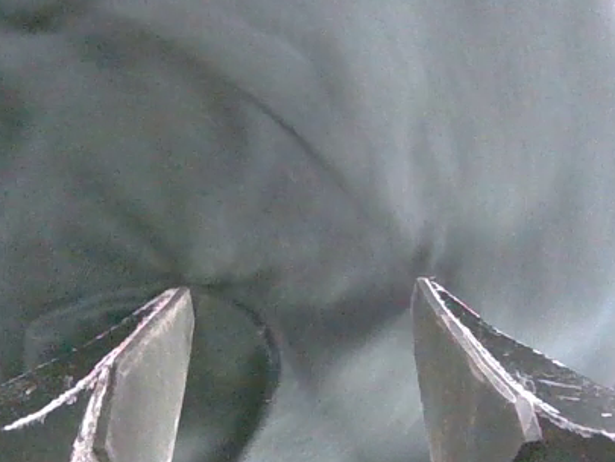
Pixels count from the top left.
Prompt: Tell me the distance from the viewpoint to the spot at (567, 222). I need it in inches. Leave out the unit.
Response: 8.0

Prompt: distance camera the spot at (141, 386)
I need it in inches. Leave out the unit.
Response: 4.1

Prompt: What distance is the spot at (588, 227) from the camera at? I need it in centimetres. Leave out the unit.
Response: 21.0

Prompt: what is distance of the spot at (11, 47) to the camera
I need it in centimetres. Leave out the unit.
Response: 11.5

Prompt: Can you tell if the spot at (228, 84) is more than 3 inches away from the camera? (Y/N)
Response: Y.

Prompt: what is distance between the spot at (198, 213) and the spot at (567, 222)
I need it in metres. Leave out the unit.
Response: 0.132

